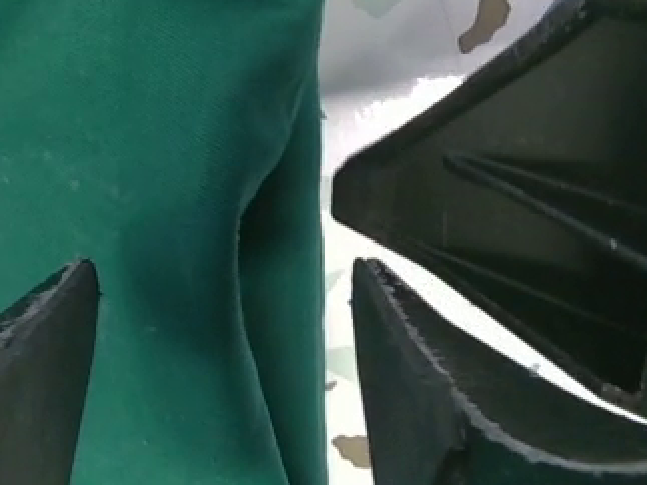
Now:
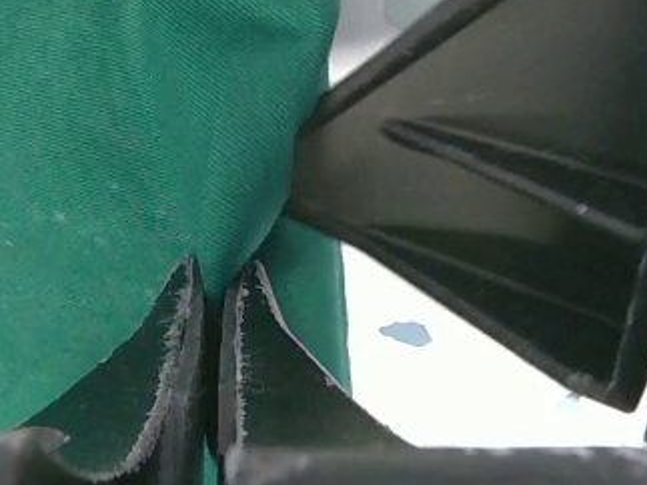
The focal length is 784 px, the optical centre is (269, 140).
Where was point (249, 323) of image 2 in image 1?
on the gripper
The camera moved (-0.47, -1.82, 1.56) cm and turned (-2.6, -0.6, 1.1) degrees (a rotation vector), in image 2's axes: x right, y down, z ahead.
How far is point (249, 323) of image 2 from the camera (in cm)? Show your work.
Match in image 1: it moves with the camera, so can't triangulate
Depth ~ 10.8 cm
